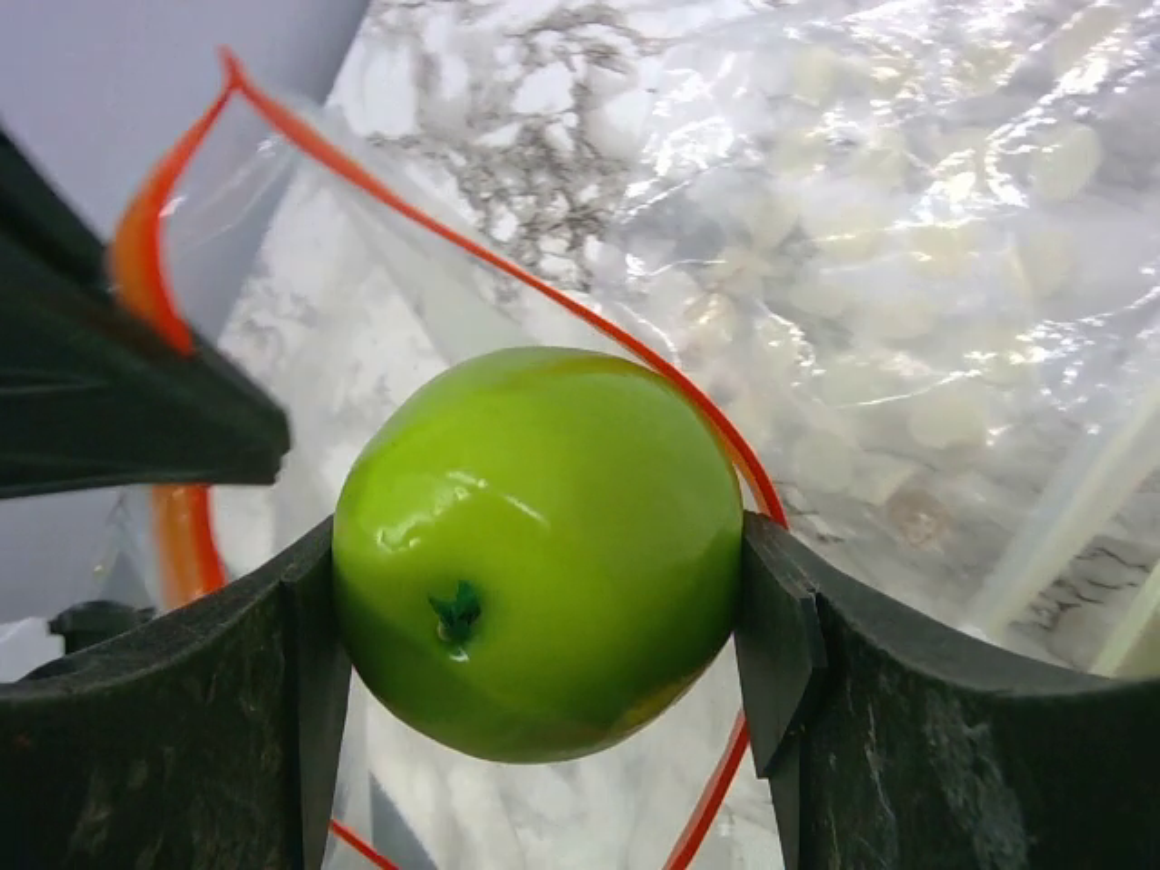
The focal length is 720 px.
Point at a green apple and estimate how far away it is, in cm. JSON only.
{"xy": [537, 521], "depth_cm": 10.5}
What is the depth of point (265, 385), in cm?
62.1
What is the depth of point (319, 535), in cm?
12.7
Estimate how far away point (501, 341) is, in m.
0.467
